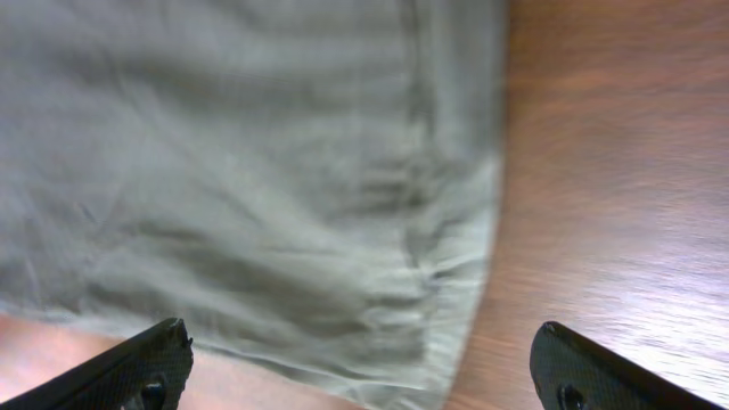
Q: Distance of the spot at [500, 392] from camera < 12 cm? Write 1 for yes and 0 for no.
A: 0
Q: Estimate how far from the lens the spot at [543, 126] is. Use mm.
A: ~127 mm
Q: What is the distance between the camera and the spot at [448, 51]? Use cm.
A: ~13.0 cm
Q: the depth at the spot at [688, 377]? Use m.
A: ~0.140 m
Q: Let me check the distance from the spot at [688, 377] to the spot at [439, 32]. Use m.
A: ~0.160 m
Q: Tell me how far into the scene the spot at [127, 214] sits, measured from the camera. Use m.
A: ~0.243 m
